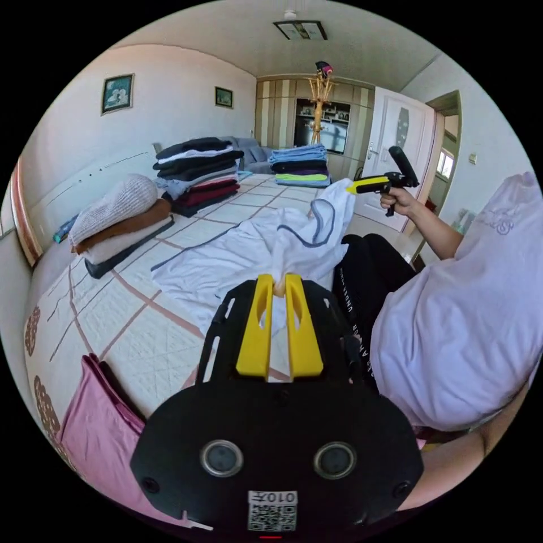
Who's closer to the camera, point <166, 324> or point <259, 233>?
Point <166, 324>.

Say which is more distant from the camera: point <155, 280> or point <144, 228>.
Point <144, 228>.

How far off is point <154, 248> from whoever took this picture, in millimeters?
~529 mm.

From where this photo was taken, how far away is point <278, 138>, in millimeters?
~3617 mm.

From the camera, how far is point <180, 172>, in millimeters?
~585 mm.

